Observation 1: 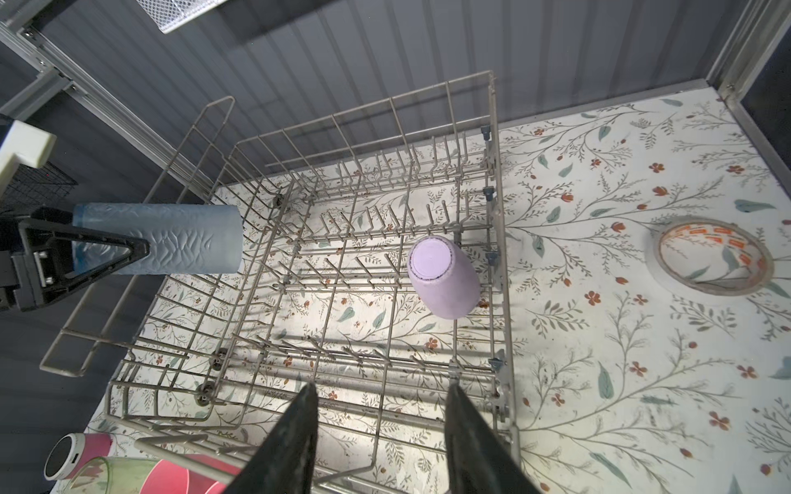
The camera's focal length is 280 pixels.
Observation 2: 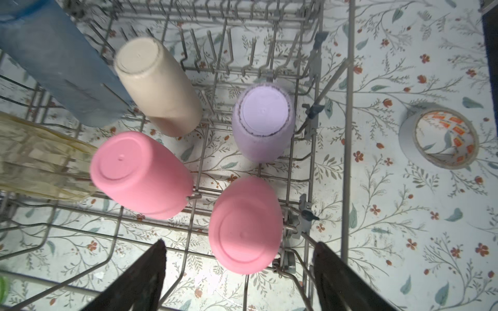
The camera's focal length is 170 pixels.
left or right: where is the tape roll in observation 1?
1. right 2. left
1
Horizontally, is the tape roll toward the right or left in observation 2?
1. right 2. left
1
